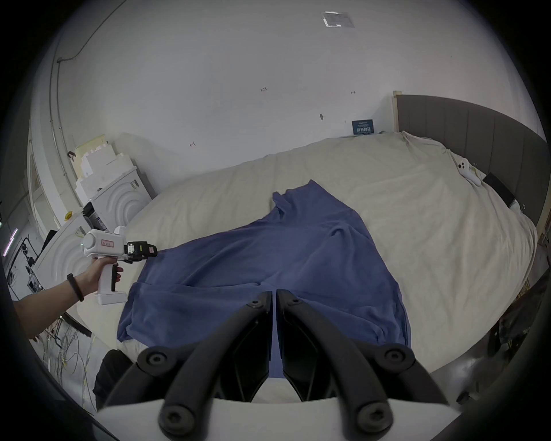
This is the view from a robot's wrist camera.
Can you see whether the spot at (x=219, y=294) or the spot at (x=291, y=100) is farther from the camera? -> Between the spot at (x=291, y=100) and the spot at (x=219, y=294), the one that lies farther from the camera is the spot at (x=291, y=100).
Is the camera closer to the spot at (x=179, y=282) than to the spot at (x=341, y=135)? -> Yes.
distance from camera to the spot at (x=257, y=213)? -> The distance from the camera to the spot at (x=257, y=213) is 48.1 cm.
